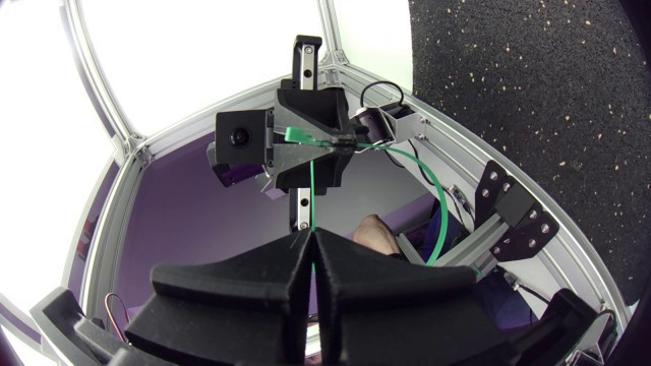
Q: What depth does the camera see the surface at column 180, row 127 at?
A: ~63.0 centimetres
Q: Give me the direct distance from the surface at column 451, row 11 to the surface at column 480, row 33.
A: ~6.0 centimetres
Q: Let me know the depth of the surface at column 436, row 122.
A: ~37.3 centimetres
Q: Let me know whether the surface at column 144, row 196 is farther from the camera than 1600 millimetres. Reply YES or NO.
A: YES
